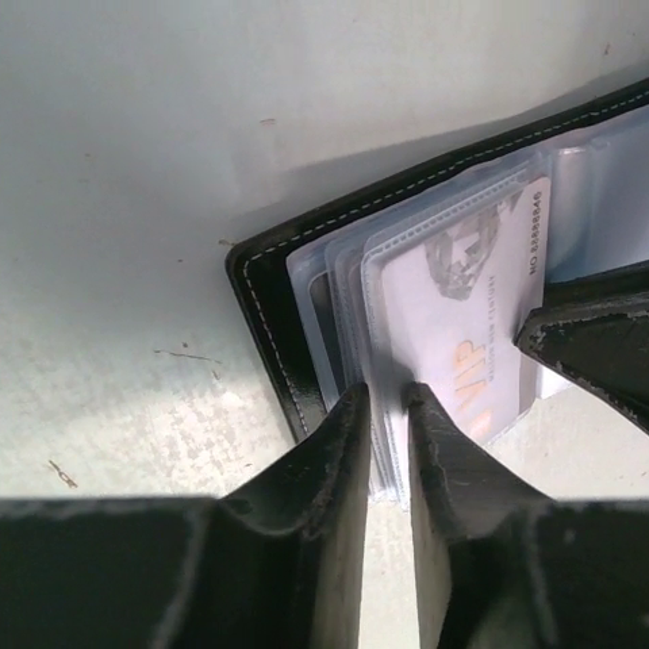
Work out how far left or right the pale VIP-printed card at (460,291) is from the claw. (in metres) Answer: Best guess: 0.02 m right.
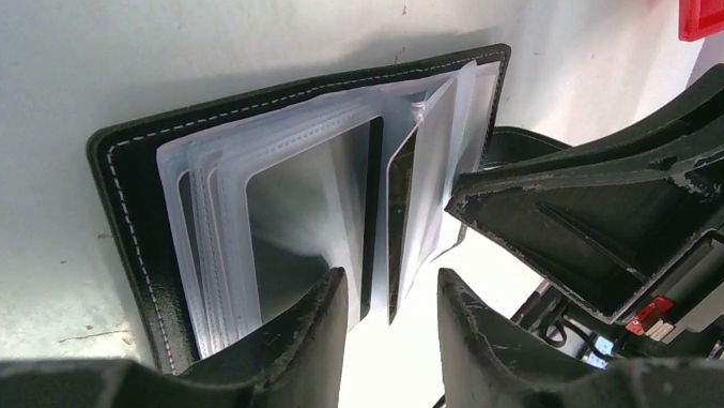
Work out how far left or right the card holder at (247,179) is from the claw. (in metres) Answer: Best guess: 0.03 m left.
